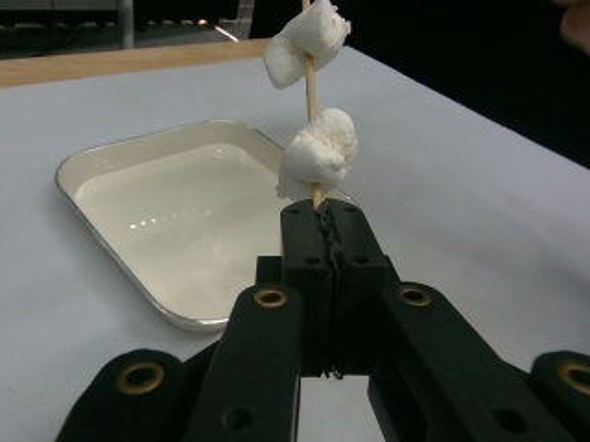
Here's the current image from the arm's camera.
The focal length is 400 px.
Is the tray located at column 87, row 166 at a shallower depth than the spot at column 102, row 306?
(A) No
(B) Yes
A
